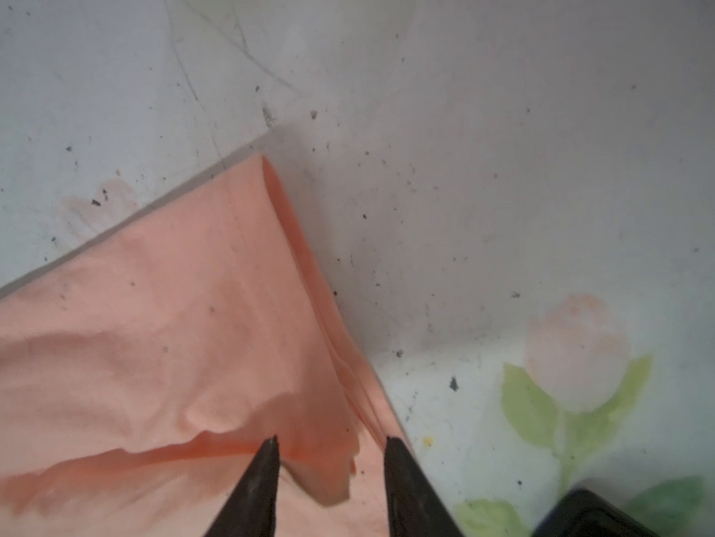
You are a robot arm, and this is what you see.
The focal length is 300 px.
How far to the side of the end effector does the cloth at (100, 399) lie? Round it.
Left 9 centimeters
Compute the depth of the cloth at (100, 399) in camera coordinates. Round it.
12 centimeters
